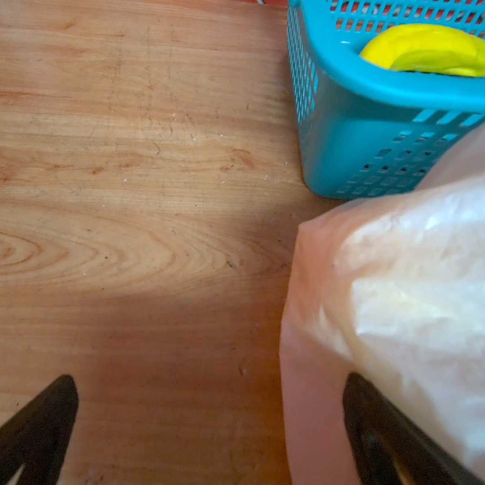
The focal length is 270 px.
**Question:** To push the banana away from the gripper, which side of it should your hand go on, right or left, as seen from the camera?
**Answer:** Left.

**Question:** Which side of the frame, left or right, holds the banana?
**Answer:** Right.

